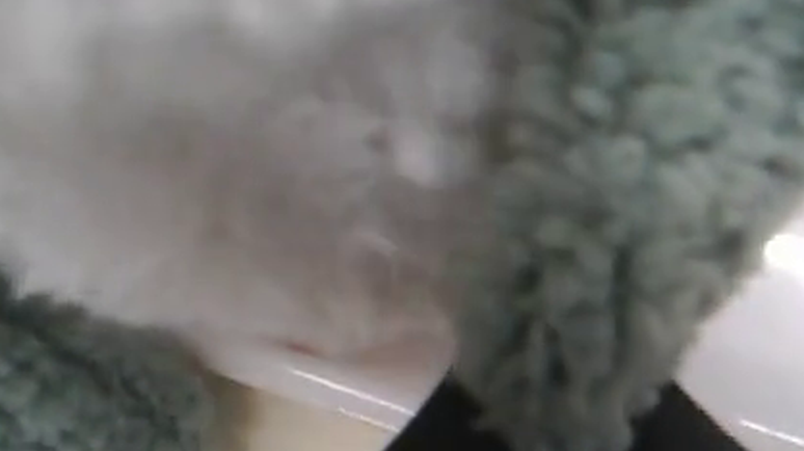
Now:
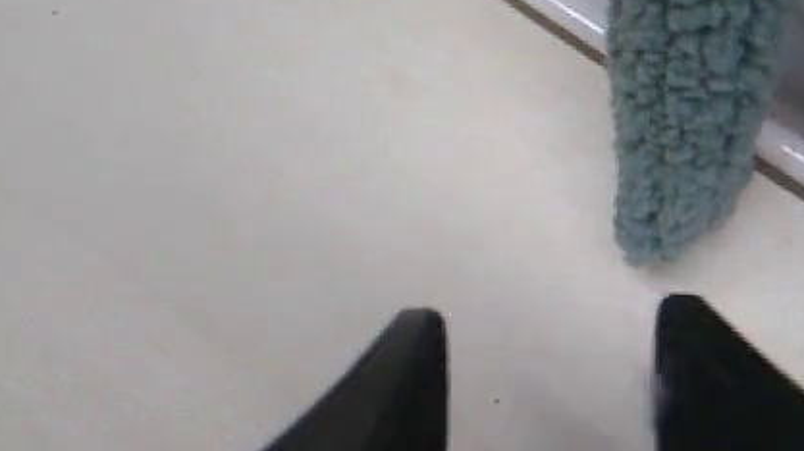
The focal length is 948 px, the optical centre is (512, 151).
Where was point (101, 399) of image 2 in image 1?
out of view
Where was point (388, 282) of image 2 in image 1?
out of view
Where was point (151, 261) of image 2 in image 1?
out of view
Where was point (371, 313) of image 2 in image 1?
out of view
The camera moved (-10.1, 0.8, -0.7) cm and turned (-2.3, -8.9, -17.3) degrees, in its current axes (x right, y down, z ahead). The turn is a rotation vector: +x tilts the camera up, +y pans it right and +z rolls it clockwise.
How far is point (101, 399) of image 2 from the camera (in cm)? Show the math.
Match in image 1: out of view, so can't triangulate
Depth ~ 22.3 cm
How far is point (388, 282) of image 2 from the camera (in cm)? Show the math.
Match in image 1: out of view, so can't triangulate
Depth ~ 21.5 cm
